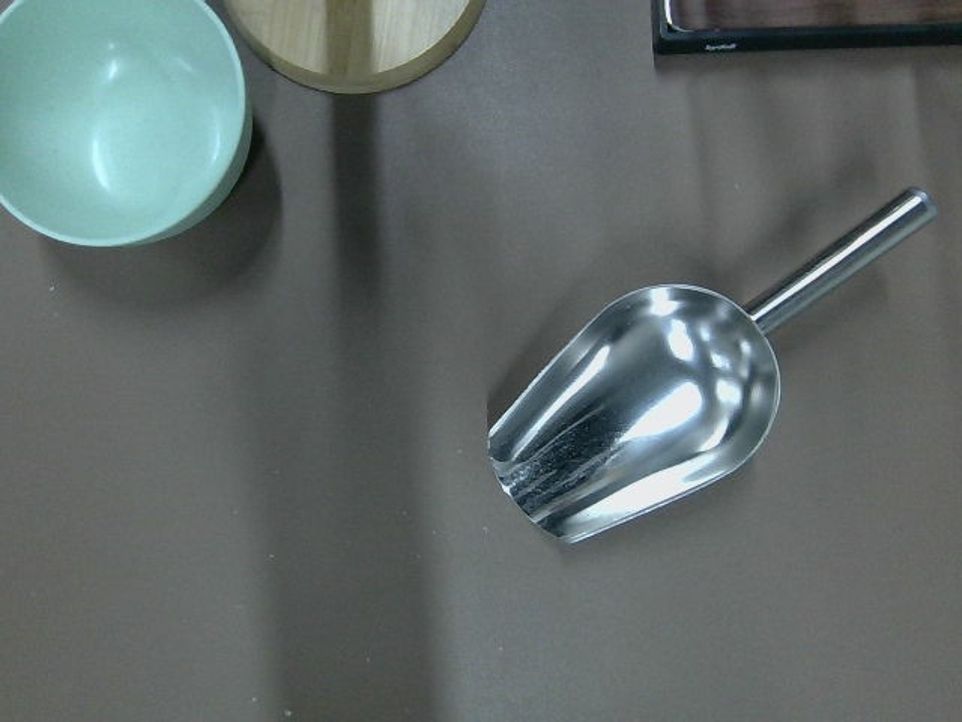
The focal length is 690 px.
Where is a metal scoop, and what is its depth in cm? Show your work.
Pixel: (656, 402)
Endpoints: (688, 286), (763, 438)
Size in the image = sqrt((763 - 688)**2 + (438 - 286)**2) = 169 px
True size ~ 7.9 cm
Depth = focal length * true size / size in the image = 690 * 7.9 / 169 = 32.3 cm
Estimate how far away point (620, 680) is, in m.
0.36
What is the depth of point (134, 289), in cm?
37.8
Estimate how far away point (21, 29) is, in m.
0.33
